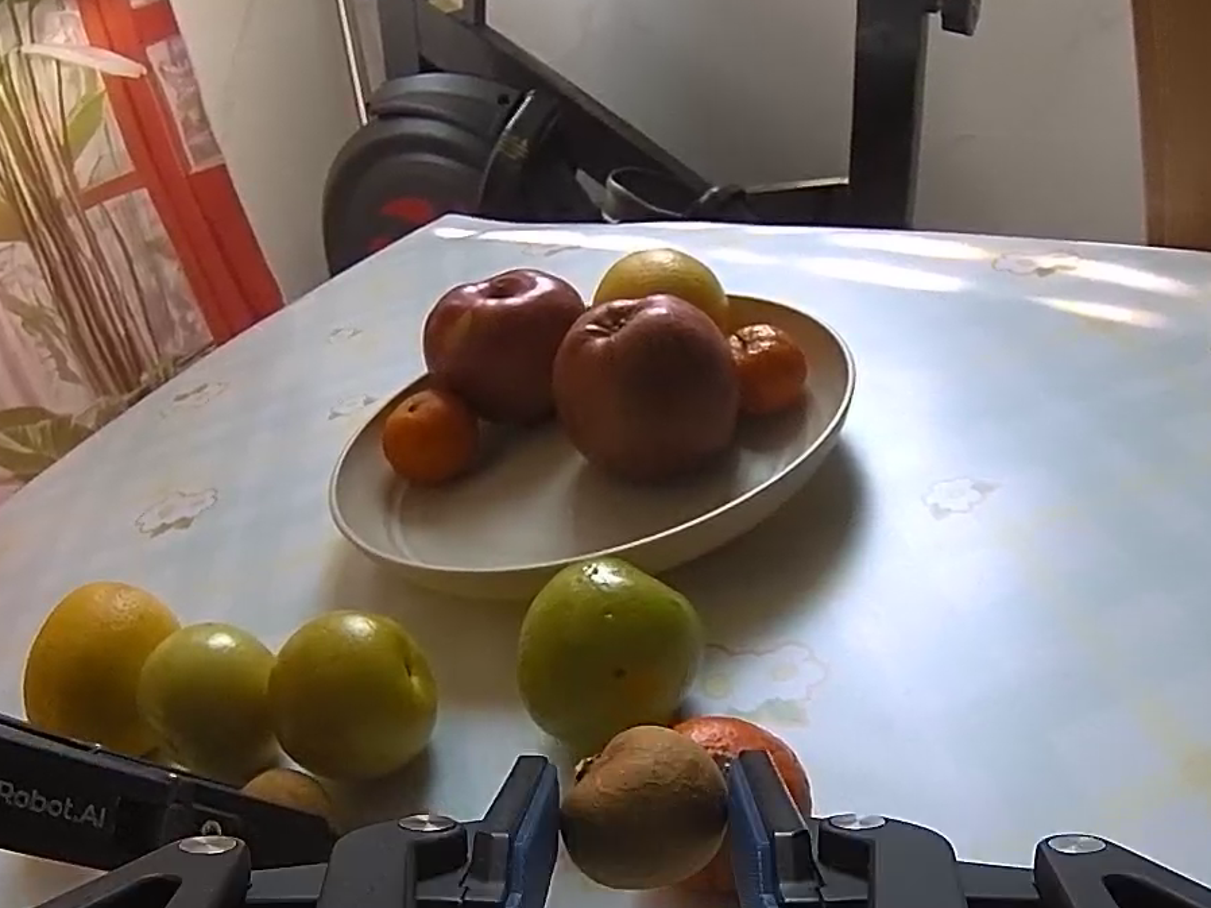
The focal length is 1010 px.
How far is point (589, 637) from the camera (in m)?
0.244
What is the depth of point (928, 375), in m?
0.386
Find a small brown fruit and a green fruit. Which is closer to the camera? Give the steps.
Small brown fruit: at (647, 802), depth ≈ 13.5 cm
Green fruit: at (610, 644), depth ≈ 24.3 cm
Comparison: 13.5 < 24.3
Answer: small brown fruit
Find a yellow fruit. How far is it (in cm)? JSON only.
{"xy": [100, 632], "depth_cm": 27.8}
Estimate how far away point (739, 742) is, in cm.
20.7
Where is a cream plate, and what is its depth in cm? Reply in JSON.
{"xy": [536, 509], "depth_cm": 36.3}
